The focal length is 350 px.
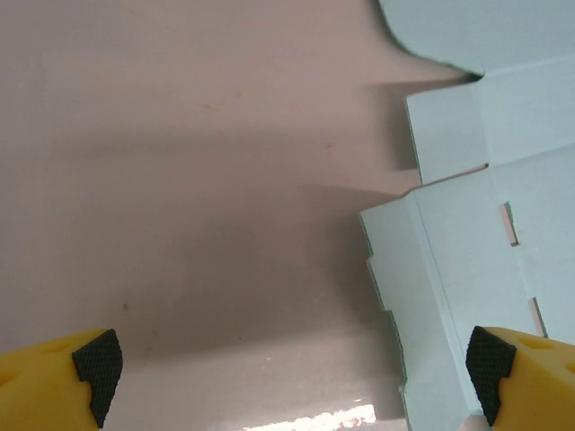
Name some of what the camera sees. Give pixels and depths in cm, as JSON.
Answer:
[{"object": "sheet", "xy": [476, 259], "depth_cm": 15.5}]

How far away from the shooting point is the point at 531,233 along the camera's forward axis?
0.162 m

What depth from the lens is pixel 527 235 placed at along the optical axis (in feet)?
0.529

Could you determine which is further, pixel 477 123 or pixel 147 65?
pixel 477 123

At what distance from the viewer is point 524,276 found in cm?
15.9

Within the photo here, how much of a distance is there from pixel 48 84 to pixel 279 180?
0.092 m

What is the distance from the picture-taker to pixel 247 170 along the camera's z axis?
14.0 centimetres

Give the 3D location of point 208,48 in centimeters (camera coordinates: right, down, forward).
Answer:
(-3.2, -6.7, 14.1)

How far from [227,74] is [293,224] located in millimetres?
66

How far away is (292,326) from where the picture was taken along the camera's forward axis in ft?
0.453

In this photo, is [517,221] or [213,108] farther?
[517,221]

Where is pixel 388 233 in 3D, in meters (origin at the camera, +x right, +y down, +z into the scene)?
(0.042, 0.008, 0.148)

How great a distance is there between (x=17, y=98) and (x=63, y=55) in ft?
0.074

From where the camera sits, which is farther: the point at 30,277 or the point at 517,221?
the point at 517,221

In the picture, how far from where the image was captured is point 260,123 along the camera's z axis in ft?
0.466

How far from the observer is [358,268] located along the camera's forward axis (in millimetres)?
145

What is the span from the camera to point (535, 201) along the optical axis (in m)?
0.163

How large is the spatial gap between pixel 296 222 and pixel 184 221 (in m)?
0.043
